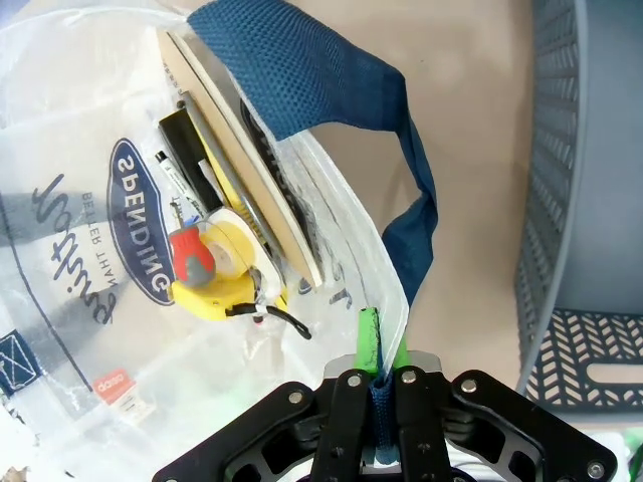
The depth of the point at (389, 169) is 28.7 cm.
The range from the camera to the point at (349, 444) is 7.8 cm.
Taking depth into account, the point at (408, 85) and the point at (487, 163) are 8.5 cm apart.
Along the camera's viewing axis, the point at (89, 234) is 22.8 cm out.
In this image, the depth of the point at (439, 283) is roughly 30.3 cm.
